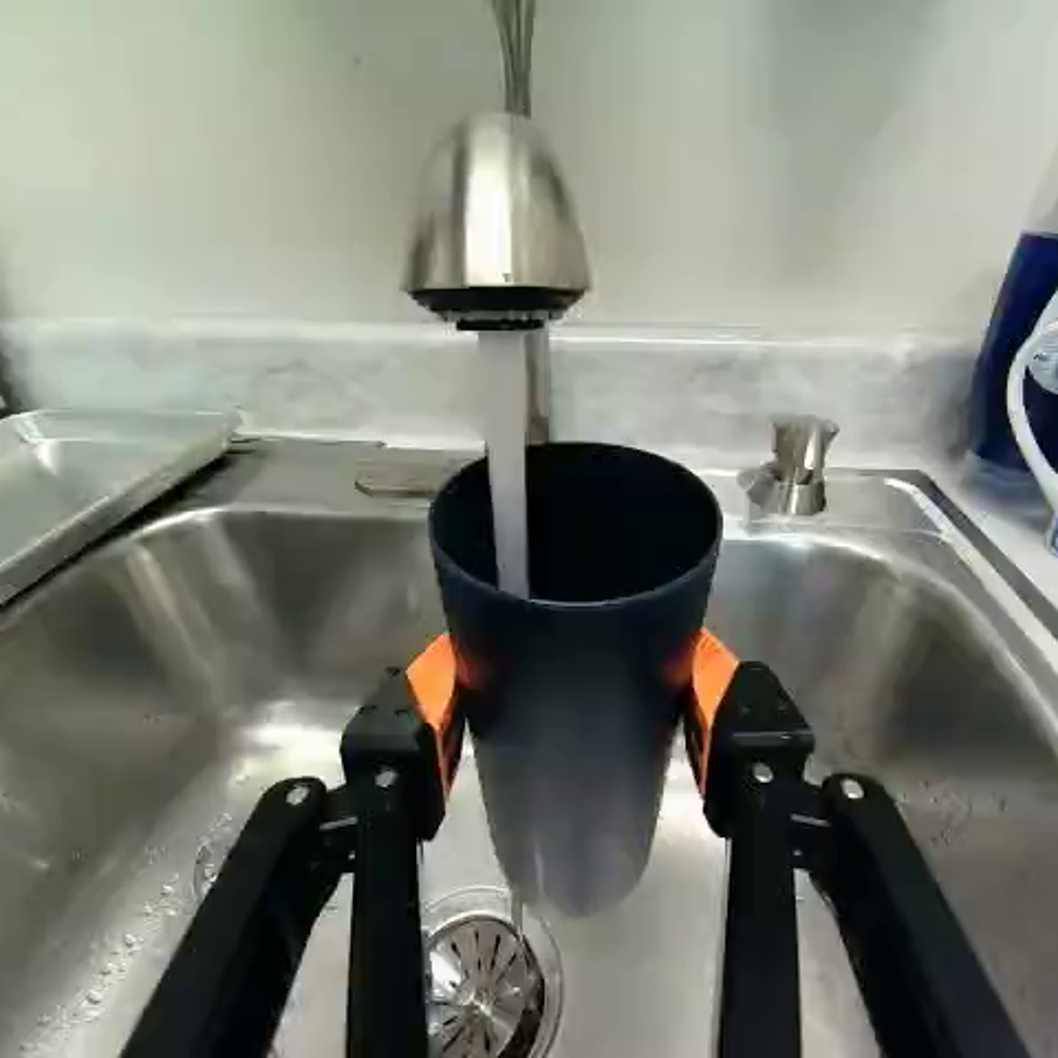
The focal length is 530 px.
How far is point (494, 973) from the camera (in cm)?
33.0
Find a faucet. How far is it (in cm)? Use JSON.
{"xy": [785, 486], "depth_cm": 36.8}
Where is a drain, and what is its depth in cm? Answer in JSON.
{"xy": [492, 975], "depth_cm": 32.9}
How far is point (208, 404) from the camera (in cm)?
47.8
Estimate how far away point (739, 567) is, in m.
0.359
